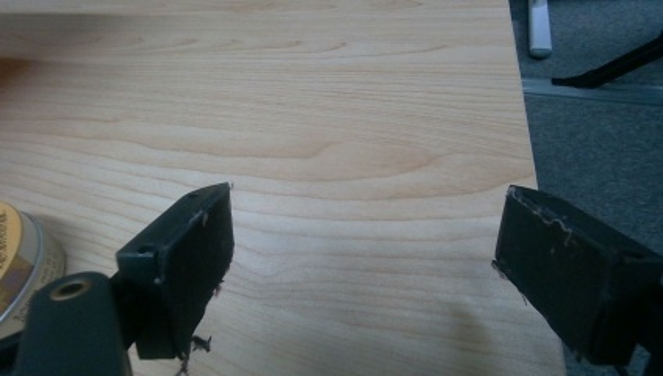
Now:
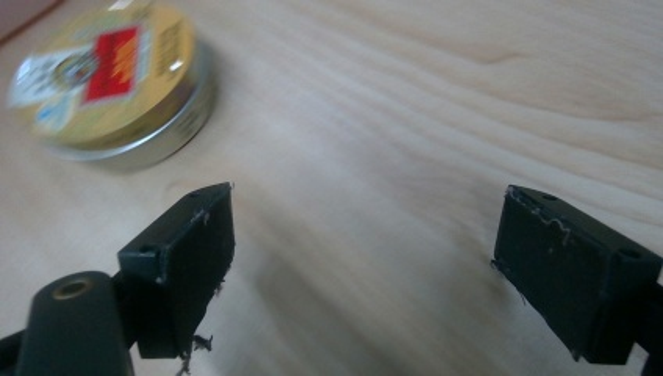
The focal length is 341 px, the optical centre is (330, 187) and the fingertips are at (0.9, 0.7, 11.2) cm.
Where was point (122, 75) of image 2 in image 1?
out of view
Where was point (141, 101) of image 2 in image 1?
out of view
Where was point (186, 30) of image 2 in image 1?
[13, 216]
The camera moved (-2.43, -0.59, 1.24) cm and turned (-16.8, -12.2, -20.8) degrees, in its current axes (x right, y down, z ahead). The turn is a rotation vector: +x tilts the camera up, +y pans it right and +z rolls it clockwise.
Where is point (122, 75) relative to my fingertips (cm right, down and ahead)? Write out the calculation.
Same point in image 1: out of view, so can't triangulate
Depth ~ 12.2 cm
Right of the camera = (x - centre x) * depth / focal length = (122 - 330) * 12.2 / 341 = -7.4 cm
Down from the camera = (y - centre y) * depth / focal length = (75 - 187) * 12.2 / 341 = -4.0 cm
Offset = (right, down, depth) - fingertips = (-7.4, -4.0, 12.2) - (0.9, 0.7, 11.2) = (-8.3, -4.7, 1.0) cm
Between the fingers? no
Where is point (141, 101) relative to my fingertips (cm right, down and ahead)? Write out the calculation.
Same point in image 1: out of view, so can't triangulate
Depth ~ 11.6 cm
Right of the camera = (x - centre x) * depth / focal length = (141 - 330) * 11.6 / 341 = -6.4 cm
Down from the camera = (y - centre y) * depth / focal length = (101 - 187) * 11.6 / 341 = -2.9 cm
Offset = (right, down, depth) - fingertips = (-6.4, -2.9, 11.6) - (0.9, 0.7, 11.2) = (-7.3, -3.6, 0.4) cm
Between the fingers? no
